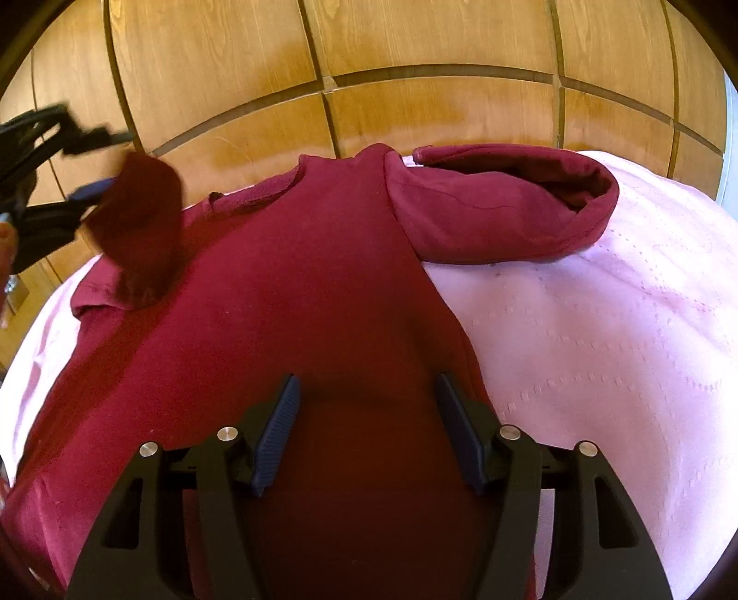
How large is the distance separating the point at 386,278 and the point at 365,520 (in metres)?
0.122

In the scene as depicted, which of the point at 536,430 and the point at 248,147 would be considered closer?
the point at 536,430

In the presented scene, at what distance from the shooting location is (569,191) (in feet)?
0.563

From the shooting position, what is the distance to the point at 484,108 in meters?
0.344

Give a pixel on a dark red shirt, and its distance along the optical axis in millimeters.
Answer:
(300,286), 170 millimeters

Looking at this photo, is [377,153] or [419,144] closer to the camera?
[377,153]

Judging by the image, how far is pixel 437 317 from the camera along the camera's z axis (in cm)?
13.6

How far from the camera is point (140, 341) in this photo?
0.537ft

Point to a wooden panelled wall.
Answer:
(369, 69)

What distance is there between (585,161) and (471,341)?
6.44 inches

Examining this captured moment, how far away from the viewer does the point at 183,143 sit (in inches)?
14.55

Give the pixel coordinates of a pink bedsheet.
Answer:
(600, 333)

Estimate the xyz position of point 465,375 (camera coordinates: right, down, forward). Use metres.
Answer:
(0.041, 0.028, 0.112)

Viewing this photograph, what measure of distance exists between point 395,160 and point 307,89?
24.7 centimetres

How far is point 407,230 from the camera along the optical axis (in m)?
0.184

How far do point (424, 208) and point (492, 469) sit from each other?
169 millimetres

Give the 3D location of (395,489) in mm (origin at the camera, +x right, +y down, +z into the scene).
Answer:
(10, 62, 83)

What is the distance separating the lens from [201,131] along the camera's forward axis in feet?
1.180

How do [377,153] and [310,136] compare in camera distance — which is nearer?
[377,153]

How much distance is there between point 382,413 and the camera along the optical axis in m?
0.108
